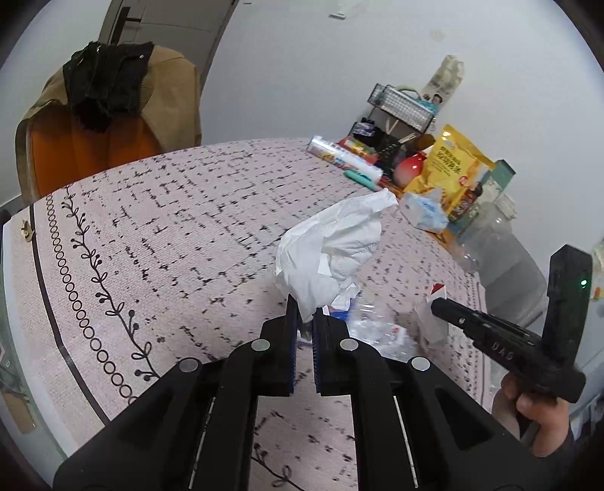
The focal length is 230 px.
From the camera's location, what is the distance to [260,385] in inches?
2.48

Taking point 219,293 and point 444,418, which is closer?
point 444,418

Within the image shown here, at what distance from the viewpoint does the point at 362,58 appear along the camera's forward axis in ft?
2.637

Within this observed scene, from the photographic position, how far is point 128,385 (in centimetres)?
10.8

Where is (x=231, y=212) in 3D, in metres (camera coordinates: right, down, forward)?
(-0.090, -0.038, 0.287)

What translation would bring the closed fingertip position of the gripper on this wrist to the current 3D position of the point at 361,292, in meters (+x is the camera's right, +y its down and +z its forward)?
(0.076, 0.028, 0.152)

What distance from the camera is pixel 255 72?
1.103 meters

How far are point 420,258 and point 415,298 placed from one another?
0.426 ft

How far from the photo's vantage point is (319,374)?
66 mm

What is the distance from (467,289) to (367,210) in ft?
1.591

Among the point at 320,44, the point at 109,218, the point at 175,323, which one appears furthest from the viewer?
the point at 320,44

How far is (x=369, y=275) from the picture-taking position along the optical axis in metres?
0.315

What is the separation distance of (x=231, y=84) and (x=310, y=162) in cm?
119.5

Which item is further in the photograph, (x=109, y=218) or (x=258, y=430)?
(x=109, y=218)

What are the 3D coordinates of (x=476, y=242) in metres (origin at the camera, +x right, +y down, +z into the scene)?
(0.445, 0.000, 0.470)

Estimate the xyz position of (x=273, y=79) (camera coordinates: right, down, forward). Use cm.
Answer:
(-16.2, -91.8, 107.1)

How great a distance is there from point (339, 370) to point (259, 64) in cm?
150.8

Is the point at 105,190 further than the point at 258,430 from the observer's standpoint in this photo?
Yes

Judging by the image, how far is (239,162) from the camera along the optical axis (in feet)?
1.278

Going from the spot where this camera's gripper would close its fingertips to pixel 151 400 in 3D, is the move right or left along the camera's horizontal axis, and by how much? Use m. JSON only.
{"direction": "left", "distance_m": 0.043}

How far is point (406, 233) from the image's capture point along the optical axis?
47.6cm

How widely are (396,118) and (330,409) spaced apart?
920mm

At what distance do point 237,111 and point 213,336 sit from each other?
147.4 cm

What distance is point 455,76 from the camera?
0.595 meters

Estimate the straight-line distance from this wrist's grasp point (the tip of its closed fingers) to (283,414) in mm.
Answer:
103

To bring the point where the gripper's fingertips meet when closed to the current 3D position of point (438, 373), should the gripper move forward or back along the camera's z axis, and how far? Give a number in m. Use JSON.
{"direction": "back", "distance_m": 0.074}

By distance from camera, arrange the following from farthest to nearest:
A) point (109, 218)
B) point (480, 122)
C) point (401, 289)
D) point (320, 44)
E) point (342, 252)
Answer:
point (320, 44) → point (480, 122) → point (401, 289) → point (109, 218) → point (342, 252)
